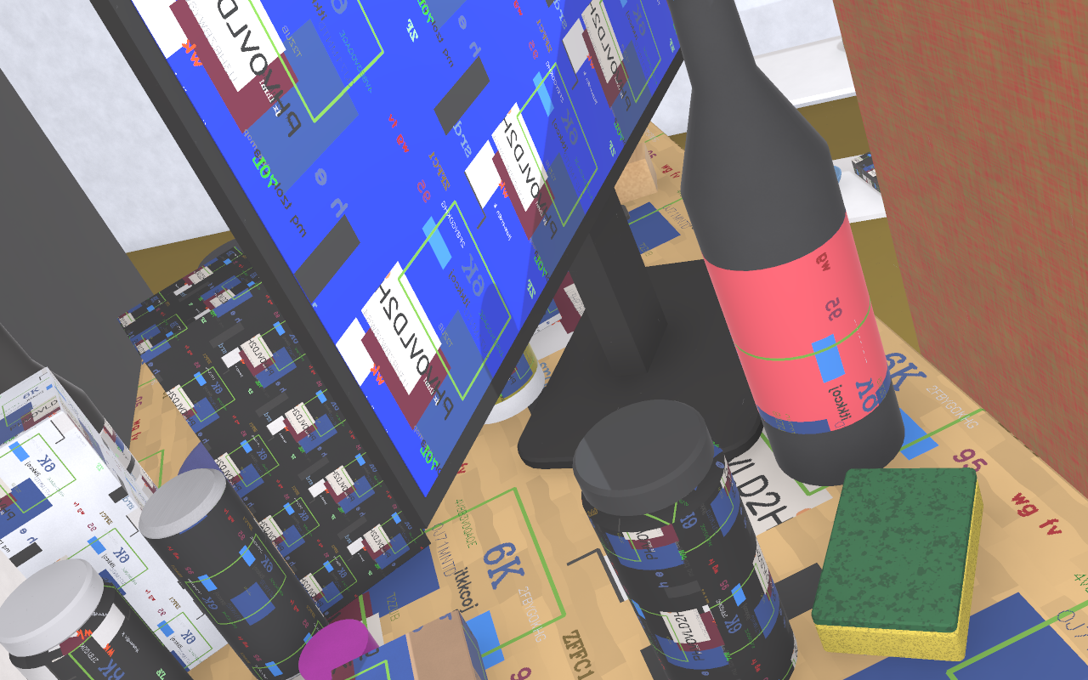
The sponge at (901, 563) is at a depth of 53.4 cm.
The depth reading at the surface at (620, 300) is 73.9 cm.
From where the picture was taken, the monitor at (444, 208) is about 54.8 cm away.
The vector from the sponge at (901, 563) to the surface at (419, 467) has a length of 23.3 cm.
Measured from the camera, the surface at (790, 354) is 58.1 cm away.
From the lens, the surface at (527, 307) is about 61.0 cm away.
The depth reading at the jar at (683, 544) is 46.9 cm.
